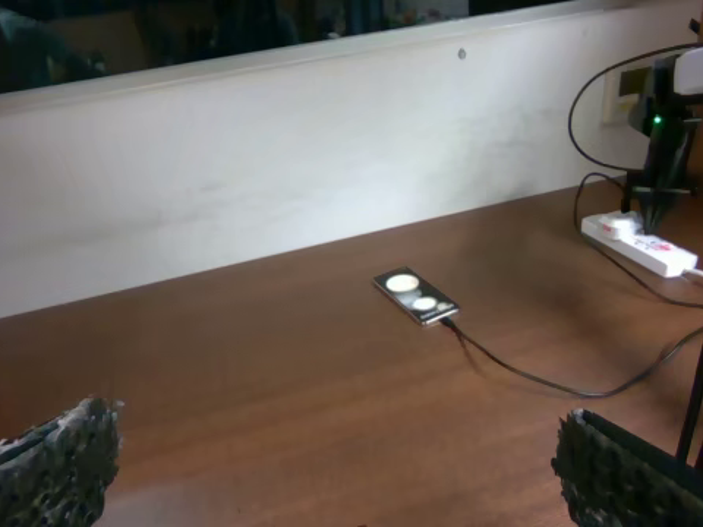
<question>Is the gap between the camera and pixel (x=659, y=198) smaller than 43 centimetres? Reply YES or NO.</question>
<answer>NO.</answer>
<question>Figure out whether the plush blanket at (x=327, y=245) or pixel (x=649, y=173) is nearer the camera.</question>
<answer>Plush blanket not visible.</answer>
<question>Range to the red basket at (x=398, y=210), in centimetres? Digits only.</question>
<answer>Not in frame.</answer>
